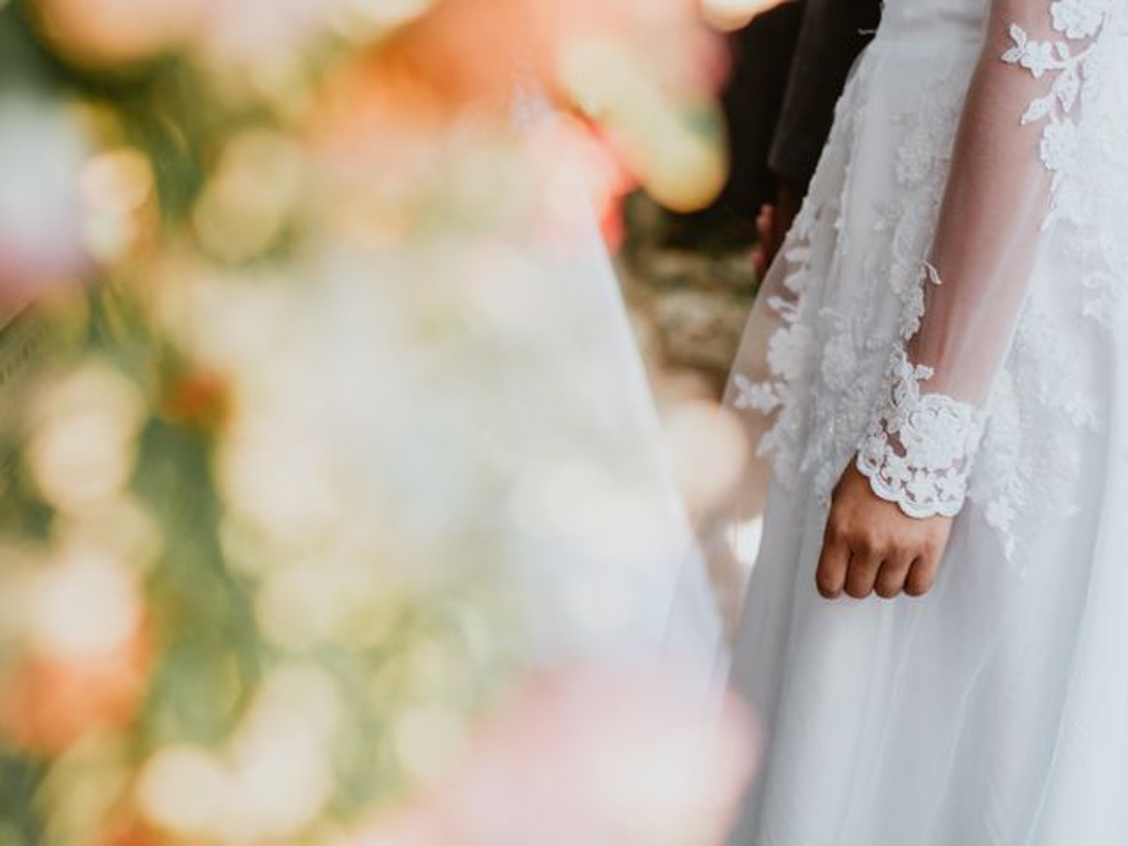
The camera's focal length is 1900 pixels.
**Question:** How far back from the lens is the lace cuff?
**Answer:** 1.30 meters

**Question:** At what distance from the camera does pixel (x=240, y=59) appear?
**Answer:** 1.34 meters

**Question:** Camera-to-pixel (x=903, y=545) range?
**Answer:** 1.32 meters

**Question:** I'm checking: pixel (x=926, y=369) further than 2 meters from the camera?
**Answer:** Nope

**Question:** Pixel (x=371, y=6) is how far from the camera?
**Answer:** 1.42 meters

